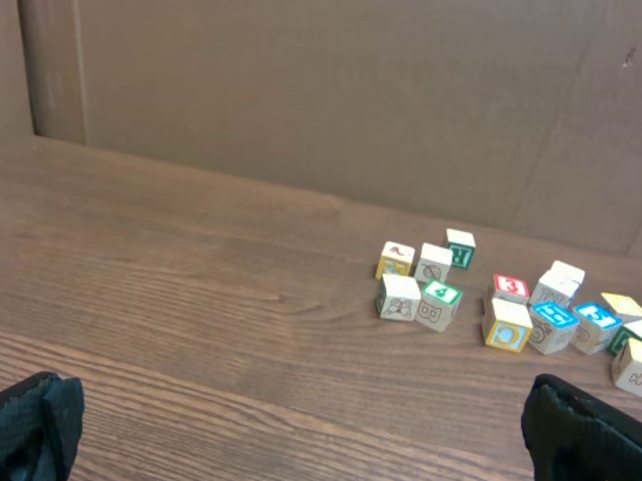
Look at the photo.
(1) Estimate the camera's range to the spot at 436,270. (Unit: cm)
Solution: I'd estimate 44.9cm.
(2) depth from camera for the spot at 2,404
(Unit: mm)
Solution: Around 70mm.
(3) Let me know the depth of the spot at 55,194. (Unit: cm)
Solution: It's roughly 51.1cm from the lens.
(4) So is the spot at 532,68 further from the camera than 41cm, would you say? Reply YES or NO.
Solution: YES
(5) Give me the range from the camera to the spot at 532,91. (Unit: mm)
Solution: Maybe 546mm.
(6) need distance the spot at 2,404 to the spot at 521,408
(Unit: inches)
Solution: About 13.7in.
